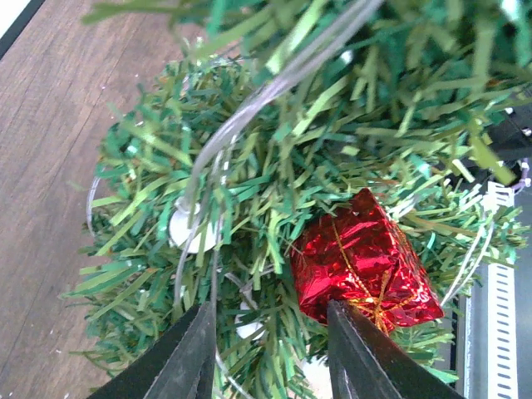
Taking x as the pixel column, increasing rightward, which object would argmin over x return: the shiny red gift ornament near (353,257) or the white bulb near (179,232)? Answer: the white bulb
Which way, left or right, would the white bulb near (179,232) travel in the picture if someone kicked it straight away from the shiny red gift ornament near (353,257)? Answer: left
